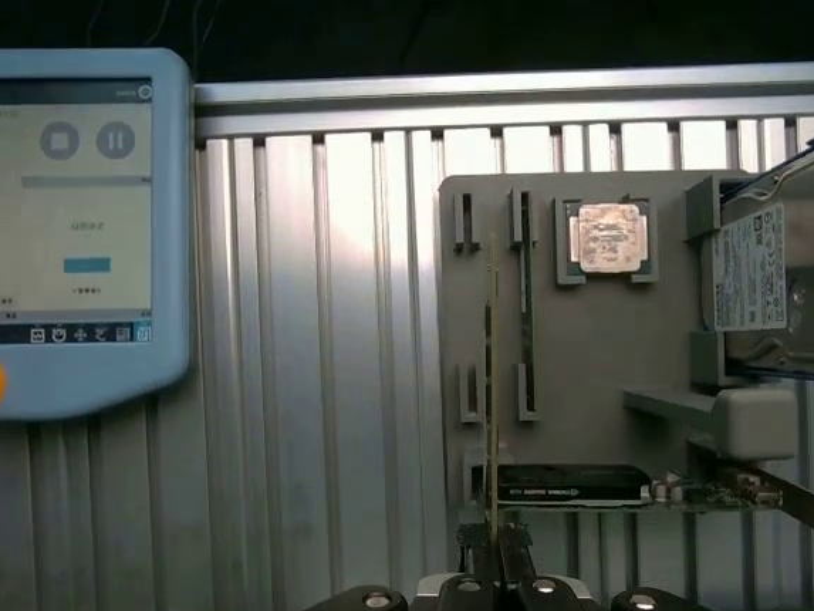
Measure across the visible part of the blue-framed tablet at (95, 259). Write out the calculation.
True size ≈ 22.1 cm
Edge pixels: (95, 50), (95, 411)
Apparent size = 411 - 50 = 361 px
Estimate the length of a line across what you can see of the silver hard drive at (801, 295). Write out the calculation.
True size ≈ 10.1 cm
Edge pixels: (797, 158), (804, 373)
Apparent size = sqrt((804 - 797)^2 + (373 - 158)^2) = 215 px
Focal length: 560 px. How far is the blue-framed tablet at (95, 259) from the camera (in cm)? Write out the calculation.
Distance = focal length * true size / apparent size = 560 * 22.1 / 361 = 34.3 cm
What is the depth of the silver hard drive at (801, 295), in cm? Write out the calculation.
Distance = focal length * true size / apparent size = 560 * 10.1 / 215 = 26.3 cm
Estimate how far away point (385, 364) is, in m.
0.37
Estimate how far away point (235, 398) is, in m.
0.37
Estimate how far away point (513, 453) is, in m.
0.36
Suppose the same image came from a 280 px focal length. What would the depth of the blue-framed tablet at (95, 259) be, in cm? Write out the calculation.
Distance = focal length * true size / apparent size = 280 * 22.1 / 361 = 17.1 cm
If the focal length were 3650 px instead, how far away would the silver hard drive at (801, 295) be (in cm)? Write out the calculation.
Distance = focal length * true size / apparent size = 3650 * 10.1 / 215 = 171.5 cm
